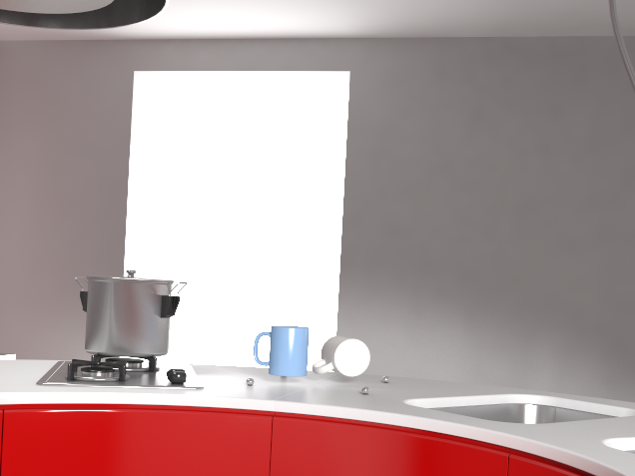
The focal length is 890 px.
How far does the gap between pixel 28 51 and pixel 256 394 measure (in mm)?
4883

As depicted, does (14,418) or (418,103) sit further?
(418,103)

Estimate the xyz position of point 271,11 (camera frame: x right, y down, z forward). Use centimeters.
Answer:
(-25, -125, 500)

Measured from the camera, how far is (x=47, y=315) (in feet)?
18.9

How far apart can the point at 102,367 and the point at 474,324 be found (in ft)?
11.9

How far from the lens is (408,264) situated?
206 inches

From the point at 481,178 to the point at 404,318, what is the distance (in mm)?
939

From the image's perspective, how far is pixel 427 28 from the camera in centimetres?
513

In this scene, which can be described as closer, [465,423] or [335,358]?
[465,423]

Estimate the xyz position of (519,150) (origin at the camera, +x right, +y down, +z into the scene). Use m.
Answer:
(1.17, -0.51, 5.12)

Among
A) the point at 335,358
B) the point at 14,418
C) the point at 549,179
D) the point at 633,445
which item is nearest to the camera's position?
the point at 633,445

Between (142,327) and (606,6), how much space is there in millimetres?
3535

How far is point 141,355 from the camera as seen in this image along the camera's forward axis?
1.88 metres

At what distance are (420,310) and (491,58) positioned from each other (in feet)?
5.01

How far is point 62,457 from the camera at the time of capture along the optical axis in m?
1.53

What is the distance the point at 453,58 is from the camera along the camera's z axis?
5.25 m

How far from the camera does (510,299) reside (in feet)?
16.7

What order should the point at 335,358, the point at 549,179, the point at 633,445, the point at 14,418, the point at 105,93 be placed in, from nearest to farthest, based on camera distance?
the point at 633,445
the point at 14,418
the point at 335,358
the point at 549,179
the point at 105,93

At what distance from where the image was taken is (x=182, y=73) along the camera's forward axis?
225 inches

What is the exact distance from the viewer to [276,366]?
180 cm

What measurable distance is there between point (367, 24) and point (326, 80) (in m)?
0.63

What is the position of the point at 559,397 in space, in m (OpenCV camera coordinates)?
(0.51, 0.33, 1.82)

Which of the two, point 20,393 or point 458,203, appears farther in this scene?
point 458,203
